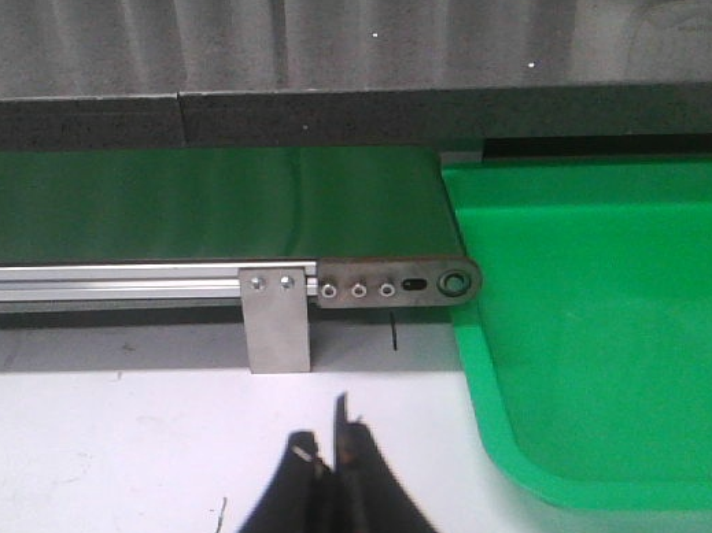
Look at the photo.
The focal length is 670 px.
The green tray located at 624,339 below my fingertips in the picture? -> No
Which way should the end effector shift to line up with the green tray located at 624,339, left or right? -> Right
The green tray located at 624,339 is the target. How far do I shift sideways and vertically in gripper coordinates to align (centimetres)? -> Right 16.9 centimetres / down 8.7 centimetres
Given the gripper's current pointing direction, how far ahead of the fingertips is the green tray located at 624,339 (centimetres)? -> Roughly 25.5 centimetres
